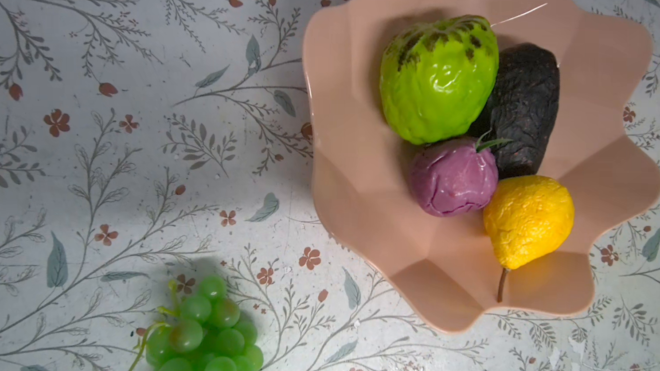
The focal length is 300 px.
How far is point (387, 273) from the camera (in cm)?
18.9
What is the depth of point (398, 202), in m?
0.229
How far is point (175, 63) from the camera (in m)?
0.219
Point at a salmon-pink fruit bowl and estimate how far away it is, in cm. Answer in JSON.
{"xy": [431, 254], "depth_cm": 22.2}
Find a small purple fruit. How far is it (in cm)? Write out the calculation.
Location: (454, 173)
Opposite edges: (444, 141), (461, 213)
Size in pixels = √((461 − 444)² + (213 − 141)²) = 74 px
Real size ≈ 4.7 cm
Depth = focal length × real size / size in pixels = 300 × 4.7 / 74 = 19.1 cm
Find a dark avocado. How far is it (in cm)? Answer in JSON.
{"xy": [520, 112], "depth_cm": 20.0}
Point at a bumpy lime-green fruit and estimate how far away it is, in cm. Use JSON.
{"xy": [440, 59], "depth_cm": 16.8}
